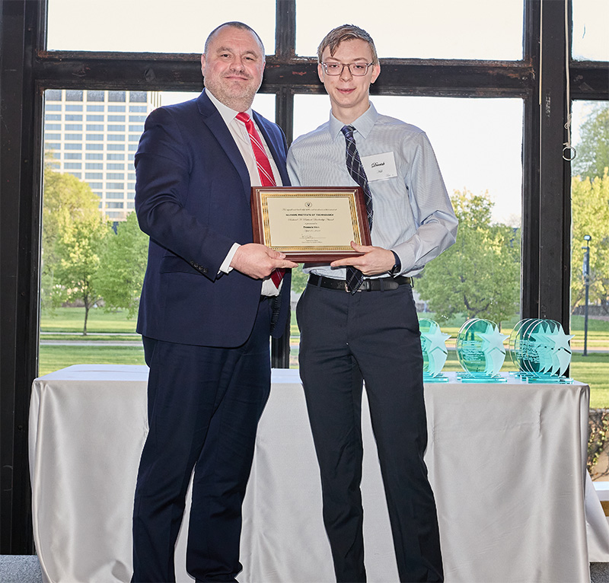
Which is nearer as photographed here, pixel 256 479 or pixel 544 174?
pixel 256 479

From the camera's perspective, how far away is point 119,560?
7.68ft

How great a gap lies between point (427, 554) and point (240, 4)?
2.63 m

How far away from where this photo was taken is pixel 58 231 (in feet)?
9.98

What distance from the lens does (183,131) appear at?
1982mm

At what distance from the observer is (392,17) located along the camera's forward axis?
307cm

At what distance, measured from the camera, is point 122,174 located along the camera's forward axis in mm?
3070

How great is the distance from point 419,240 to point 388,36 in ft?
5.35

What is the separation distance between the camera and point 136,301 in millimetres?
3090

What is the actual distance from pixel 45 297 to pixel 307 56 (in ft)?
5.84

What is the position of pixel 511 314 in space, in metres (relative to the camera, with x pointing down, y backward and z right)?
(0.12, -3.12, 1.07)

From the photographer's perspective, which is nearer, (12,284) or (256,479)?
(256,479)

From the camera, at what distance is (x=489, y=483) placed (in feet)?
7.75

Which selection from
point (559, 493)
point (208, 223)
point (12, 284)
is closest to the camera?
point (208, 223)

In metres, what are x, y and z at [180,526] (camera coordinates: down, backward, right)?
(0.78, -2.01, -0.41)

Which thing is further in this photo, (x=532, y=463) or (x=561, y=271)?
(x=561, y=271)

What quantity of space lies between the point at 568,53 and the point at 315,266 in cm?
196

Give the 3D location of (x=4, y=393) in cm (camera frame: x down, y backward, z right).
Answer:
(50, -296, -147)

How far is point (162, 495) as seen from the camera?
1964 millimetres

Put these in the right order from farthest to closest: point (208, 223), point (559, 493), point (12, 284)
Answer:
point (12, 284) > point (559, 493) > point (208, 223)

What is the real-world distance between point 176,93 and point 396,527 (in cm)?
228

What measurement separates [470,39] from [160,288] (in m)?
2.15

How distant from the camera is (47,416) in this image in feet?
7.67
